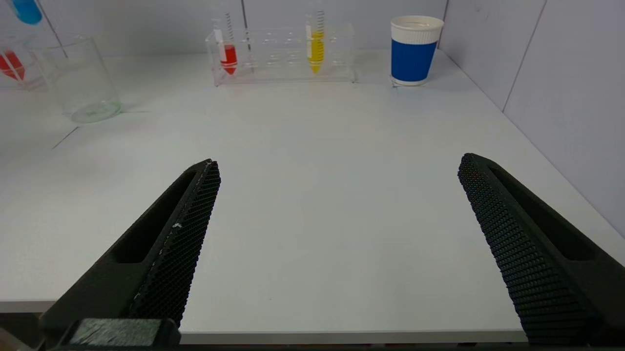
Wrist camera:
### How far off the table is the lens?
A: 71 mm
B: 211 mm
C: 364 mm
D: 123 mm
B

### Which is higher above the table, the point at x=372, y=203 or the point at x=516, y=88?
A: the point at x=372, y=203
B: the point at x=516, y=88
B

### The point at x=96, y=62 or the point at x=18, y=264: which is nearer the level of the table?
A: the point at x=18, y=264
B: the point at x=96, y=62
A

